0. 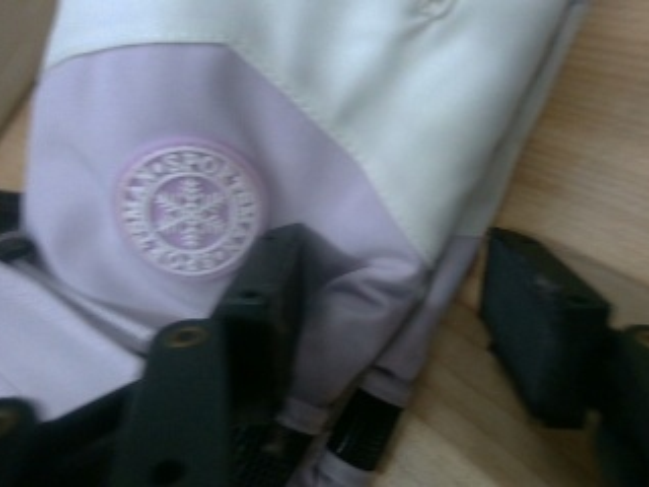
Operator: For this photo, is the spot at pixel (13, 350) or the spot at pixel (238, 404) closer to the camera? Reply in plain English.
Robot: I'd say the spot at pixel (238, 404).
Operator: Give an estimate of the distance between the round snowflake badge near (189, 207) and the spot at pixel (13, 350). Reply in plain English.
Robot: Roughly 0.050 m in a straight line.
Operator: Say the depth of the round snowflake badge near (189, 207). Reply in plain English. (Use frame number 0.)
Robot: It's 0.093 m away.
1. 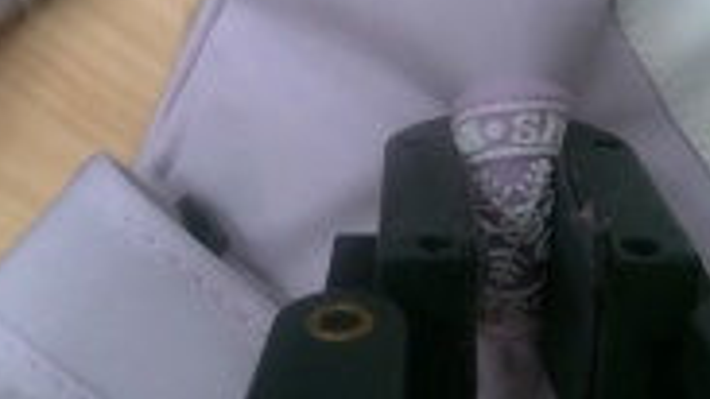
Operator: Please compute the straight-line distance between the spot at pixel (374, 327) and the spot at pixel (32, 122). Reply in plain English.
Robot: That's roughly 0.151 m.
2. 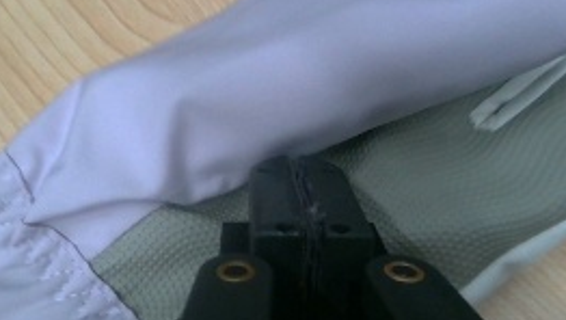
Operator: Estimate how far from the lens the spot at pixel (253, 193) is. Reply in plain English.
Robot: It's roughly 0.090 m from the lens.
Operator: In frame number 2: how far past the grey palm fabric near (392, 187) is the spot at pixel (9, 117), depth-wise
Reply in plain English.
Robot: 0.030 m.
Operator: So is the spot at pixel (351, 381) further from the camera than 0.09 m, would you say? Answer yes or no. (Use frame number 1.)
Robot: no
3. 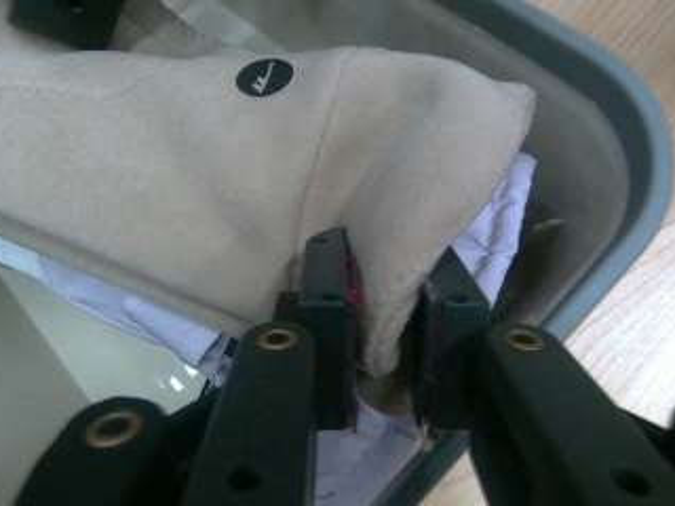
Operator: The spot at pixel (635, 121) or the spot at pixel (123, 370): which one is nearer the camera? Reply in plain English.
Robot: The spot at pixel (635, 121) is the nearer one.
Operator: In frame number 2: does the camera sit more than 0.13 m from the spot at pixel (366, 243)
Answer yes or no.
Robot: no
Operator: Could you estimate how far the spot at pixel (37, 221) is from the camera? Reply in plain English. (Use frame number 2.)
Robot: Its depth is about 0.114 m.
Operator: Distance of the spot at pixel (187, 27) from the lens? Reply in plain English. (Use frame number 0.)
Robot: 0.083 m or so.
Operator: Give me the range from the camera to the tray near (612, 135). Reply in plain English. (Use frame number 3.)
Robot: Roughly 0.113 m from the viewpoint.
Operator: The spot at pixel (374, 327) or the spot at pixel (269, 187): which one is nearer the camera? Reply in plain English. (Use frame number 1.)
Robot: Should be the spot at pixel (374, 327).
